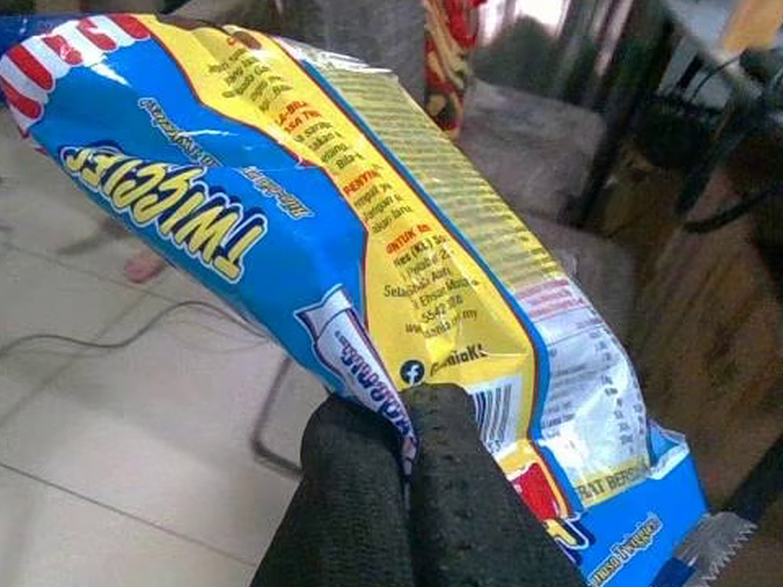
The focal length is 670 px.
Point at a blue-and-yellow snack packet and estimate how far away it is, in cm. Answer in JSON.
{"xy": [382, 243], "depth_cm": 11.1}
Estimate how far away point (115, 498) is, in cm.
99.2
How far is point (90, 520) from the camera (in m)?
0.958
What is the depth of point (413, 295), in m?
0.111
